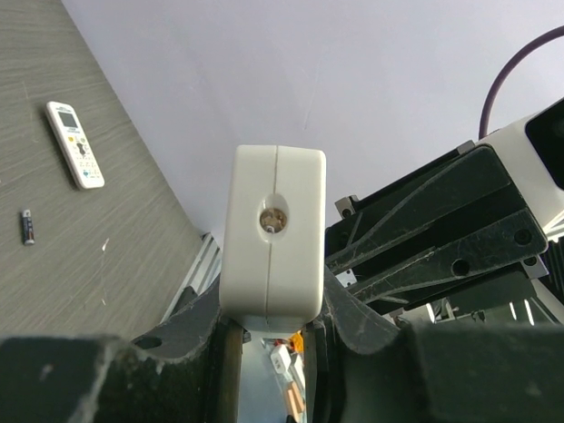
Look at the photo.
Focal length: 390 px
Could you figure out which of the spot at 116,12 and the spot at 259,348 is farther away?
Answer:
The spot at 259,348
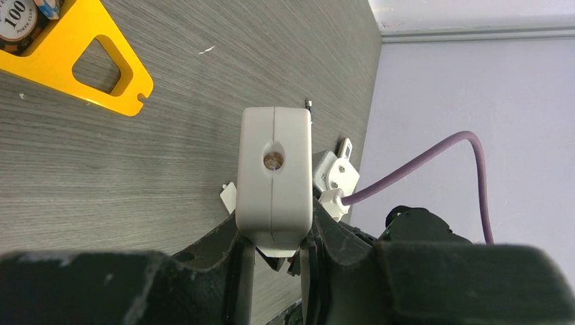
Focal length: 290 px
Could you figure out which of the spot at 510,90 and the spot at 314,191 is farther away?
Answer:
The spot at 510,90
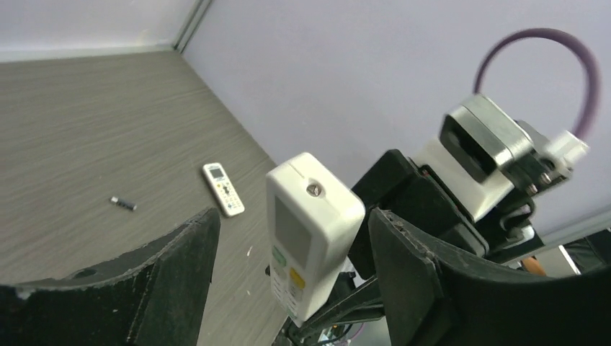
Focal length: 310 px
Could you figure out which of the spot at 191,241 and the spot at 503,171 is farther away?
Answer:
The spot at 503,171
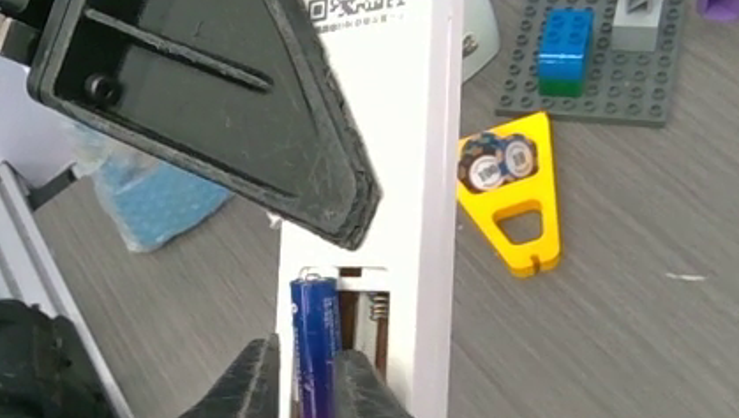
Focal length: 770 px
Could you figure out which of the spot at 715,119 and the spot at 413,367 is farther away?
Answer:
The spot at 715,119
